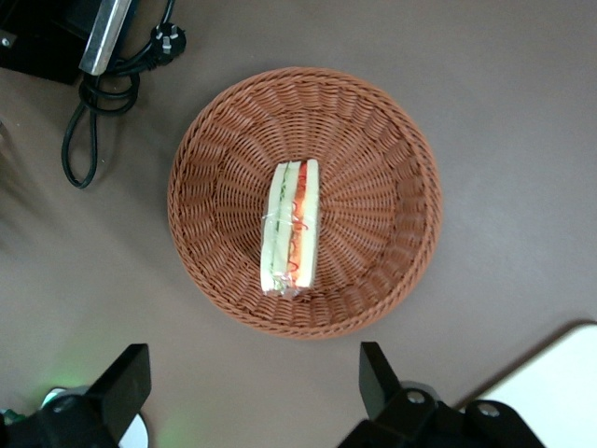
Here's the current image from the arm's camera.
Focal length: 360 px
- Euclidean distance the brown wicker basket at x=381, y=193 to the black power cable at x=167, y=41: 285 mm
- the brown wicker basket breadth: 289 mm
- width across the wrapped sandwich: 54 mm
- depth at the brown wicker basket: 411 mm
